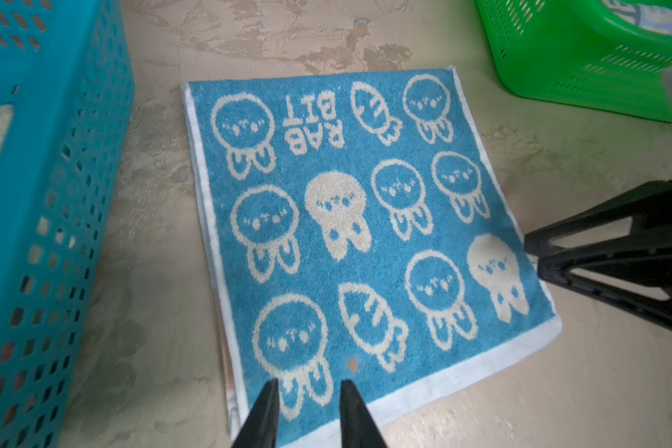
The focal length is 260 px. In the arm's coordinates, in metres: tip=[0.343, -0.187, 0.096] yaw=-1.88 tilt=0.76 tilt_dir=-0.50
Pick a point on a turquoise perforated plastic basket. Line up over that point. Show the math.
Turquoise perforated plastic basket: at (43, 56)
Where the gripper would land: (286, 337)
Offset right in the image ≈ -0.097 m
Offset up in the image ≈ 0.100 m
Image right, in the arm's axes = (cos(yaw), sin(yaw)) = (cos(-1.88), sin(-1.88)) = (-0.304, -0.953)
Image up, in the arm's axes = (-sin(yaw), cos(yaw)) = (0.953, -0.304)
Move = offset right * image right + offset up * image up = -0.097 * (-0.304, -0.953) + 0.100 * (0.953, -0.304) = (0.125, 0.062) m
Target = tip + move = (0.343, -0.187) + (0.125, 0.062) = (0.468, -0.125) m
Length of the move = sqrt(0.125^2 + 0.062^2) = 0.140 m
Lined up before moving (within 0.02 m)? 0.140 >= 0.02, so no
